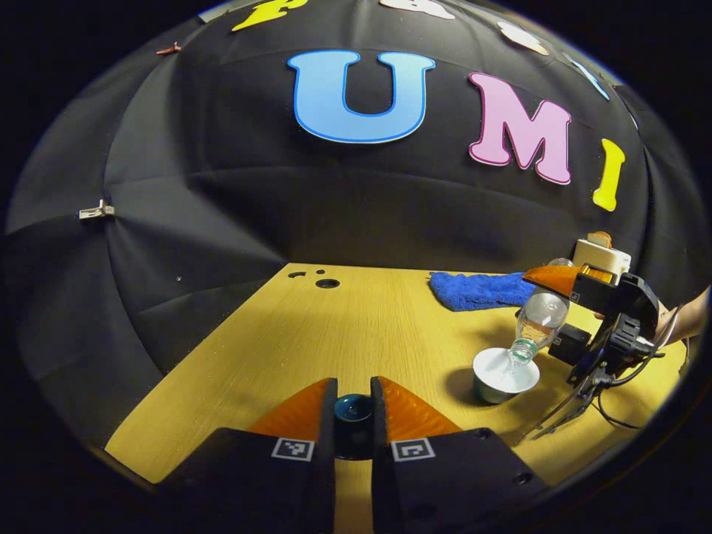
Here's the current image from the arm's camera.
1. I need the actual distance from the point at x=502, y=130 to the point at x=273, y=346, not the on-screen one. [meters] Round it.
0.70
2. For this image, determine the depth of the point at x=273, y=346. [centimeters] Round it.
31
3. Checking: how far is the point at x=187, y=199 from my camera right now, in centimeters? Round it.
47
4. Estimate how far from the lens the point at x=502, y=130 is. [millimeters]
392
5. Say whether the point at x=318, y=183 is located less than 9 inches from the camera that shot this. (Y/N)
N.
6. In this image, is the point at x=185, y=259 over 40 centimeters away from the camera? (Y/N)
Y.
